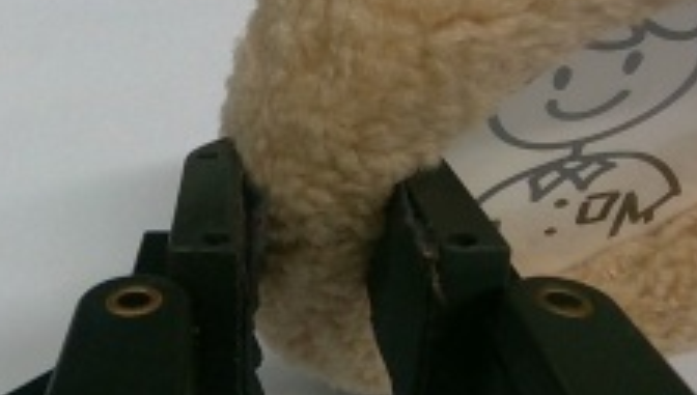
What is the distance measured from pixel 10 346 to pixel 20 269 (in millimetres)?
22

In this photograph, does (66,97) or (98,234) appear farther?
(66,97)

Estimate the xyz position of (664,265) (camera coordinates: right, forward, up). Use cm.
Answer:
(6.6, 15.4, -1.4)

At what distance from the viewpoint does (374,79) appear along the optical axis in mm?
88

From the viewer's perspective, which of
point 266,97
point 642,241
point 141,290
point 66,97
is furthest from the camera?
point 66,97

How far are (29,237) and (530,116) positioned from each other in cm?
13.7

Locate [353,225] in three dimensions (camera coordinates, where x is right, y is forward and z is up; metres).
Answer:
(0.000, 0.099, -0.004)

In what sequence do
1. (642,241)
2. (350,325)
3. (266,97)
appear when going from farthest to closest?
(642,241), (350,325), (266,97)

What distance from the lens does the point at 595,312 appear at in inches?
3.03

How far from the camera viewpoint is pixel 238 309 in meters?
0.079

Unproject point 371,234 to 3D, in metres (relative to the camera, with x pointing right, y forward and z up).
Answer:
(0.003, 0.100, -0.005)

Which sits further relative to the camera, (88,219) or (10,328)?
(88,219)

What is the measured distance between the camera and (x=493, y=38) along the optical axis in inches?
3.40

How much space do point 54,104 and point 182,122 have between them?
0.141ft

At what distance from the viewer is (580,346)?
0.071 metres

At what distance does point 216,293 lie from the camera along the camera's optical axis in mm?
77

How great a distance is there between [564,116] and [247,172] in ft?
0.161

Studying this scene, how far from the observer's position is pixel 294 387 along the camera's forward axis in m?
0.161

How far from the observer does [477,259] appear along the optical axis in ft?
0.263

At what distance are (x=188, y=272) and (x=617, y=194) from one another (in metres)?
0.089

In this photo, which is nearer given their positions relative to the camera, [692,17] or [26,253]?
[692,17]

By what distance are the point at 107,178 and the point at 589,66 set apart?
0.138m

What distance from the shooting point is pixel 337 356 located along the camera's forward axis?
0.130 m
